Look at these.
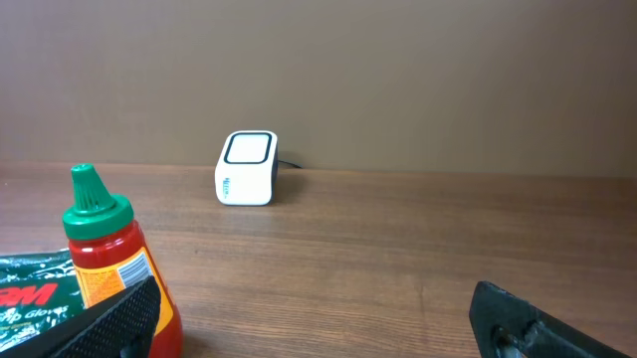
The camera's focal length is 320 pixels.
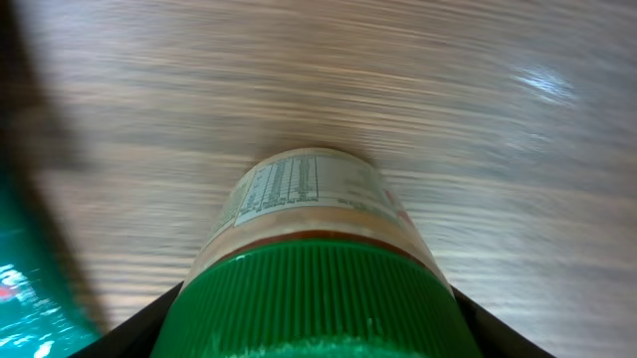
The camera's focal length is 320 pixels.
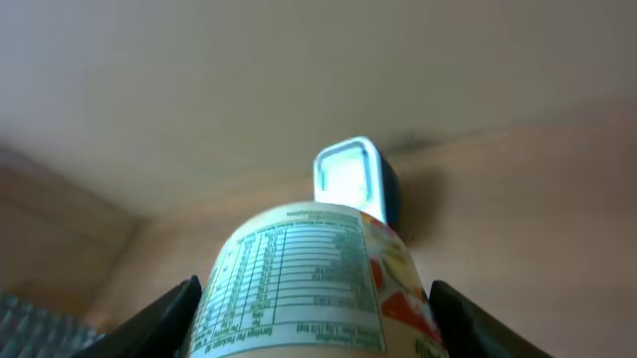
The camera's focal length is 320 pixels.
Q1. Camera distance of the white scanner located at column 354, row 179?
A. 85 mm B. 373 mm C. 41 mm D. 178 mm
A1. B.

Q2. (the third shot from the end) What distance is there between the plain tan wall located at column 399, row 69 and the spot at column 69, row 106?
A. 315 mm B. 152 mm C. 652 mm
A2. C.

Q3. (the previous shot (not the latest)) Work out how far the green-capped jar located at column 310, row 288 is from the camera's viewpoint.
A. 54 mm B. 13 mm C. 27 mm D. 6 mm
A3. A.

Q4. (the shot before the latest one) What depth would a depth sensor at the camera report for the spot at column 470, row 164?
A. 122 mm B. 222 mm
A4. A.

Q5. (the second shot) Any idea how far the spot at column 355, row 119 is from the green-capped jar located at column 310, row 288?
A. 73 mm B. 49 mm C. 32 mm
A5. A.

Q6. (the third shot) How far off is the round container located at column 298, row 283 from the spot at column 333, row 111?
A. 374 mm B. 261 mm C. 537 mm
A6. A.

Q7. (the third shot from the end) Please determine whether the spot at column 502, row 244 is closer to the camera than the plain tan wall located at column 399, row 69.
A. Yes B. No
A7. A.

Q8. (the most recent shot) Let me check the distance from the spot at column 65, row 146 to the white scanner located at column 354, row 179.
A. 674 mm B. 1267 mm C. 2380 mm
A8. A.

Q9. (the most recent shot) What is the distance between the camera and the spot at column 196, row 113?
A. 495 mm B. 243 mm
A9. A.

